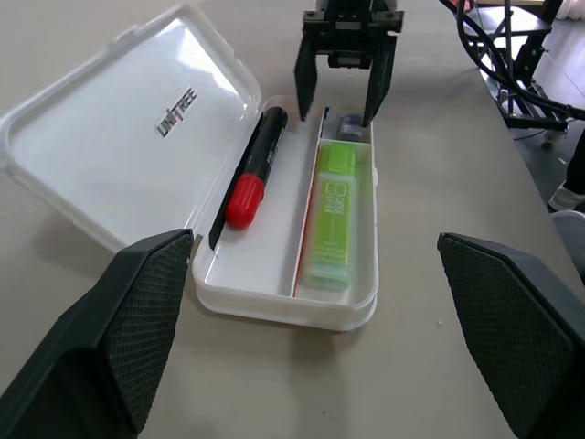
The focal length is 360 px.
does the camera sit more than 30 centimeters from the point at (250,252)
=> no
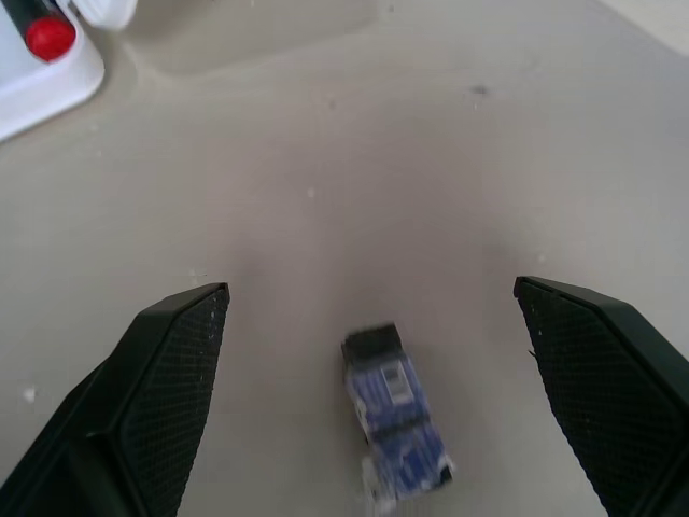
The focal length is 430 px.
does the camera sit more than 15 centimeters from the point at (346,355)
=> no
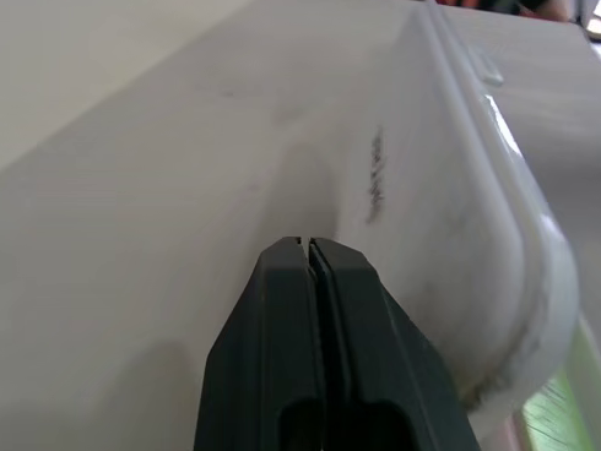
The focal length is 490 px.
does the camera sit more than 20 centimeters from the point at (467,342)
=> no
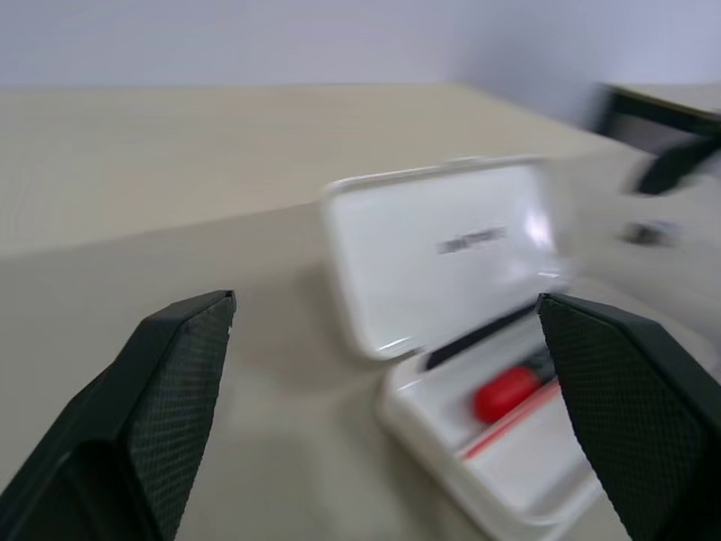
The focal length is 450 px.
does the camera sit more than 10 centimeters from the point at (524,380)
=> yes
